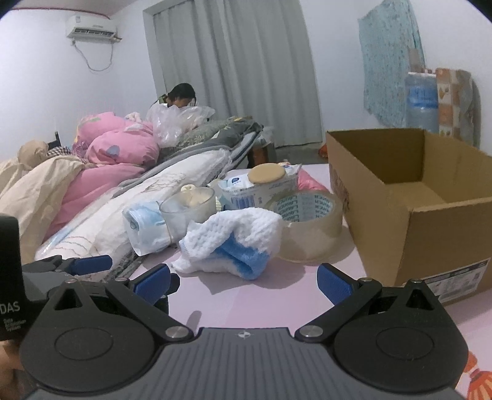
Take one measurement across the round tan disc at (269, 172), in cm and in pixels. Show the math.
Physical size ≈ 5.1 cm
Edge pixels: (248, 176), (284, 170)
Apparent size = sqrt((284 - 248)^2 + (176 - 170)^2) = 36 px
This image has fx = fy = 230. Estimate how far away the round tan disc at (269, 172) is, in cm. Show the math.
Distance = focal length * physical size / apparent size = 230 * 5.1 / 36 = 32.6 cm
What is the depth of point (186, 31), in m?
2.349
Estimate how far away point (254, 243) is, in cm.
22.1
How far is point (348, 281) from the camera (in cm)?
9.5
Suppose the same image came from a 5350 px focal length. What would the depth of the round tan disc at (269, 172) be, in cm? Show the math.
Distance = focal length * physical size / apparent size = 5350 * 5.1 / 36 = 757.9 cm
